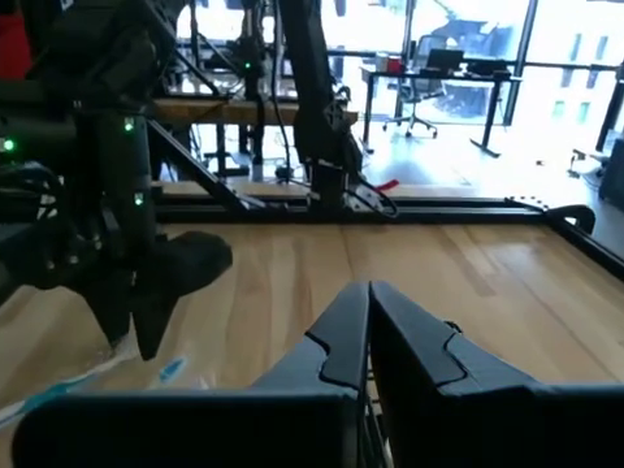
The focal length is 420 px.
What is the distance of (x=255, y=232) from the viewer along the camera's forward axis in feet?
2.035

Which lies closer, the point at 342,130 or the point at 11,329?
the point at 11,329

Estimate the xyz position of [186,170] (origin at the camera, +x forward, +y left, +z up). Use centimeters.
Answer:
(61.0, 17.7, 9.0)

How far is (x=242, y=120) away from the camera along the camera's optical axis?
1527mm

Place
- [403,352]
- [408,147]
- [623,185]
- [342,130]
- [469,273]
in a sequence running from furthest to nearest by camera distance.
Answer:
1. [408,147]
2. [623,185]
3. [342,130]
4. [469,273]
5. [403,352]

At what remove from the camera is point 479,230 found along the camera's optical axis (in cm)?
65.0

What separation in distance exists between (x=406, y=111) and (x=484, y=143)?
2.796ft

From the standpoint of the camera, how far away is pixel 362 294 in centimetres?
9.6

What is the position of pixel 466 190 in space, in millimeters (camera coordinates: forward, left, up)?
(769, -285, 81)

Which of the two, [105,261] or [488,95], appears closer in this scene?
[105,261]

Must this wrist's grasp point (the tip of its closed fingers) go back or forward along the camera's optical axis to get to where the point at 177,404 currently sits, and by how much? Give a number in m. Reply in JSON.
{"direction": "back", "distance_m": 0.073}

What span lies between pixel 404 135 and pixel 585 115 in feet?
5.794

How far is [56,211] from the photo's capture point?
30.5cm

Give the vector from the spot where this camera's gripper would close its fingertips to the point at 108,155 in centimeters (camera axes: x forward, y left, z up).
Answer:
(19.7, 16.0, 7.3)

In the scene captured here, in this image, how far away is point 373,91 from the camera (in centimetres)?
422.1

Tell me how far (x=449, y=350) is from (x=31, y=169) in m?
0.298

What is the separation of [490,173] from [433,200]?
2993 millimetres

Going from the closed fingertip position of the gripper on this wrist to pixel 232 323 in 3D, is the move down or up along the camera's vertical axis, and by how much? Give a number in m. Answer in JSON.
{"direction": "down", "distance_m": 0.072}

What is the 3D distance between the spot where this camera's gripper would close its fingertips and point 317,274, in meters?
0.414

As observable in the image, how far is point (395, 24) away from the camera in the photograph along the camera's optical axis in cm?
401.0

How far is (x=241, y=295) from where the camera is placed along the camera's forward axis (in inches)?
18.75

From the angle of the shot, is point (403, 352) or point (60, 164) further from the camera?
point (60, 164)

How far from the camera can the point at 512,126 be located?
14.072 ft

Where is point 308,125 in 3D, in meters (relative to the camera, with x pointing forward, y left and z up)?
(0.581, 0.004, 0.149)

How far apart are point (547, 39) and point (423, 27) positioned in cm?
120.3

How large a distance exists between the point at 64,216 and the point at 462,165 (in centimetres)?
358.8

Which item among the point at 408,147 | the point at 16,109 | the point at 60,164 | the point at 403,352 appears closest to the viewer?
the point at 403,352
